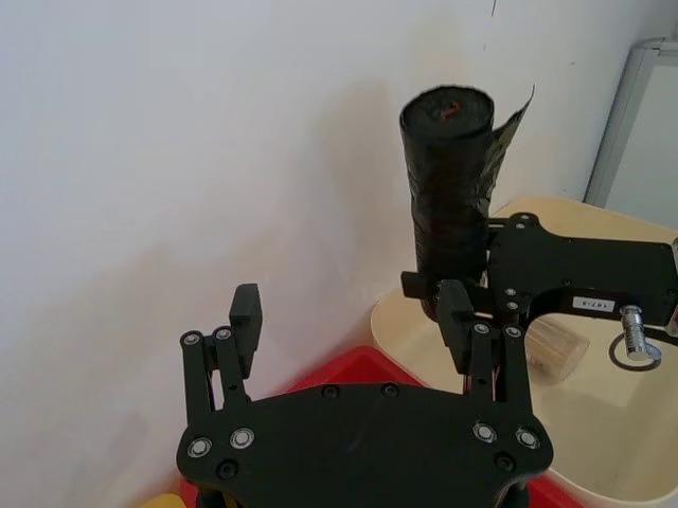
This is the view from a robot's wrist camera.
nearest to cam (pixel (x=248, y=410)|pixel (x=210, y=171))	Pixel (x=248, y=410).
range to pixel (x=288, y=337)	323mm.
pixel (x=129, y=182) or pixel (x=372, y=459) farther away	Pixel (x=129, y=182).
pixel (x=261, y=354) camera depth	306mm.
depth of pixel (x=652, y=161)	649mm.
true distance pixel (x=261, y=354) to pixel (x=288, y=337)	27mm.
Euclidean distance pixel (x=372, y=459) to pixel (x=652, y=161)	761mm.
